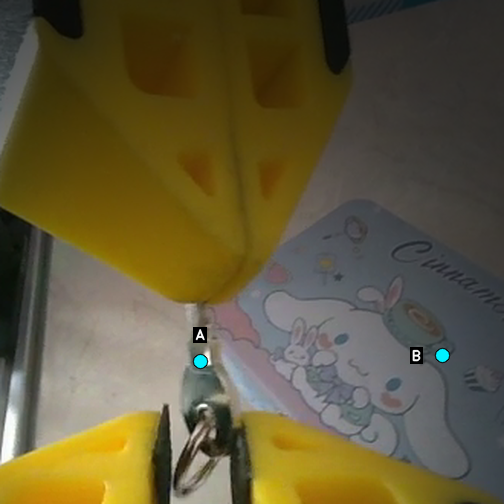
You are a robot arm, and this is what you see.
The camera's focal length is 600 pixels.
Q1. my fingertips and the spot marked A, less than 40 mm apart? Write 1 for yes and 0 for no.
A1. 1

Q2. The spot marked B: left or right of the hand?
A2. right

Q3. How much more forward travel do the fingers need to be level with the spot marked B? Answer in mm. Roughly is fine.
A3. 158

